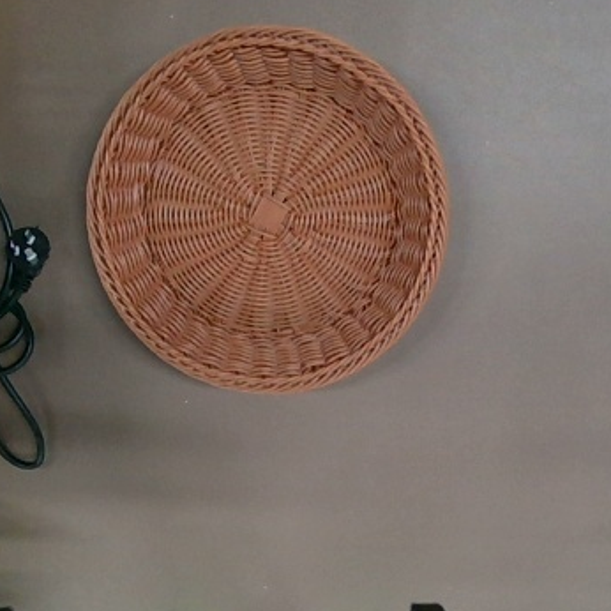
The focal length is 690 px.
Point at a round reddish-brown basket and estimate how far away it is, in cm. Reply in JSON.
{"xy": [267, 184], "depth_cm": 58.5}
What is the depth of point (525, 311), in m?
0.626
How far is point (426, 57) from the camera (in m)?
0.572
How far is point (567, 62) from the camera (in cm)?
57.4
